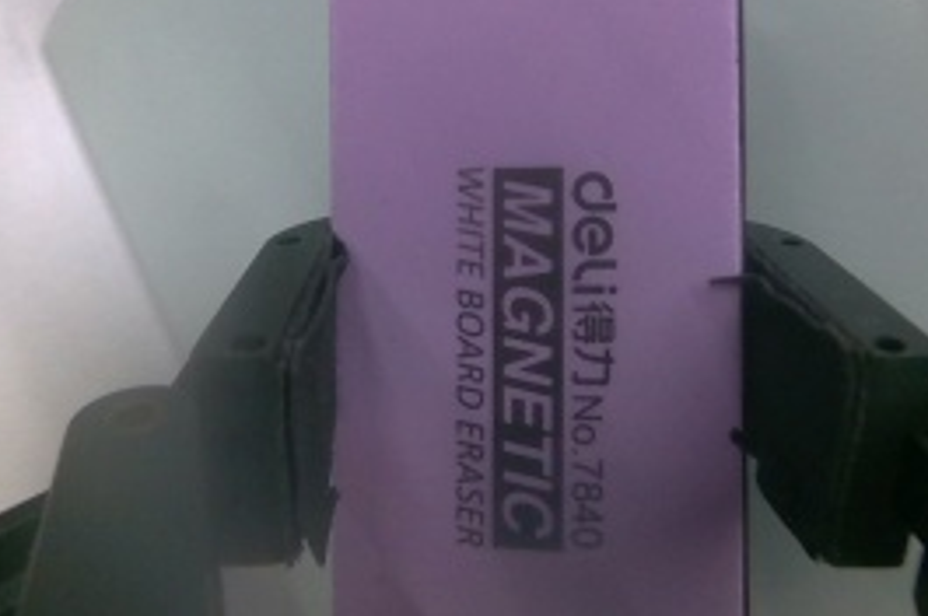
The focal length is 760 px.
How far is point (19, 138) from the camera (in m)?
0.190
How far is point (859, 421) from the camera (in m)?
0.065
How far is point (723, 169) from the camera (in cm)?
7.9
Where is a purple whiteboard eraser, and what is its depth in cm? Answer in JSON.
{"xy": [541, 530], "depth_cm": 7.8}
